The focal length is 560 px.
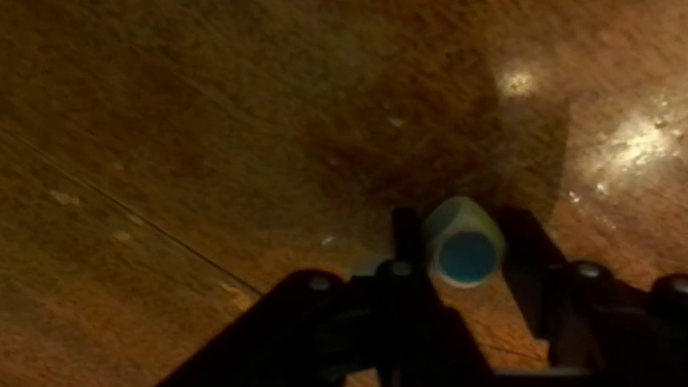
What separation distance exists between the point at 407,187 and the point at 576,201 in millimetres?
51

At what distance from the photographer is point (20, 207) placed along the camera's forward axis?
0.591 ft

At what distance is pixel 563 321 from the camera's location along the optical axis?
0.122 m

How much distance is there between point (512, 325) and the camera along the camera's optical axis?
0.184 m

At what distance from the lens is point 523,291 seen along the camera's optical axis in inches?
5.85

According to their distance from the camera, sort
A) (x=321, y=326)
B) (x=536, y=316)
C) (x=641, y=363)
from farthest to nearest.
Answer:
(x=536, y=316) > (x=321, y=326) > (x=641, y=363)

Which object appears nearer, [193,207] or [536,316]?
[536,316]

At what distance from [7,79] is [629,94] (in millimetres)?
179

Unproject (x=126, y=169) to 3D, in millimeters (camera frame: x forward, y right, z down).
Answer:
(173, -67, -7)

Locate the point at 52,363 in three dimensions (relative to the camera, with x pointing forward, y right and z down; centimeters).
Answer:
(20.2, -10.4, 6.1)

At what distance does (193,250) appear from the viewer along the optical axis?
0.182 metres

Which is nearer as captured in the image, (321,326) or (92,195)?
(321,326)

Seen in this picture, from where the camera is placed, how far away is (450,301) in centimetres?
18.2

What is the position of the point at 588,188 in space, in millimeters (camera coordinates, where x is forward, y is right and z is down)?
(165, 73, -1)

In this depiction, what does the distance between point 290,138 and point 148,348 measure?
93mm

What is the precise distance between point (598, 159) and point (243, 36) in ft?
0.355

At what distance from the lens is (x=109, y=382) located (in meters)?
0.204

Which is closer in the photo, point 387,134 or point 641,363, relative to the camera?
point 641,363

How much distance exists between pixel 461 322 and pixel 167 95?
11.0cm

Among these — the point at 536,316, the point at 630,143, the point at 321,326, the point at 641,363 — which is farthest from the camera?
the point at 630,143

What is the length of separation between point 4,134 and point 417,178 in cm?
12.6

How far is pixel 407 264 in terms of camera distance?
128mm

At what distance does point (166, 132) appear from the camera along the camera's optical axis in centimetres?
16.7
